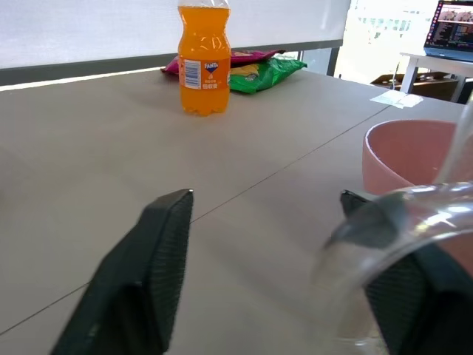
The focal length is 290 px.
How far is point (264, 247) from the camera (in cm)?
17.0
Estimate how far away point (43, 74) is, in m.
0.517
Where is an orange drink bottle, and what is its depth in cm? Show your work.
Position in the image: (204, 47)
Edge pixels: (179, 57), (230, 57)
Span in the image = 230 - 179 = 51 px
Physical span ≈ 5.9 cm
Distance = focal length · physical span / span in the image = 290 · 5.9 / 51 = 33.5 cm
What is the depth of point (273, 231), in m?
0.184
